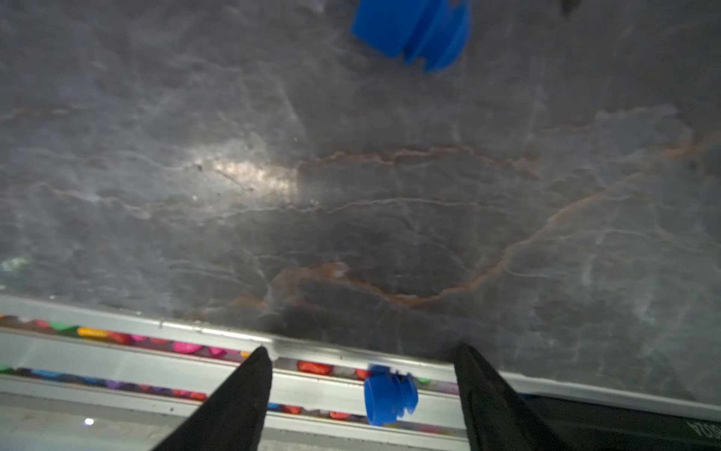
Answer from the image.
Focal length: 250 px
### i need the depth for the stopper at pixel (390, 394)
9.7 cm.

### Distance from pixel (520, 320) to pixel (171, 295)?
12.4 cm.

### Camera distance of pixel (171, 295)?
8.8 cm.

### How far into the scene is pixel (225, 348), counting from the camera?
10.4 cm.

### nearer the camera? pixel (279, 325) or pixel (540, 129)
Pixel (540, 129).

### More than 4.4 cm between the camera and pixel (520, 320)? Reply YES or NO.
YES.

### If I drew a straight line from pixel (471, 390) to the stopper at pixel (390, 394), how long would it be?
3.1 cm.

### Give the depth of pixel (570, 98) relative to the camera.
6.2 cm.

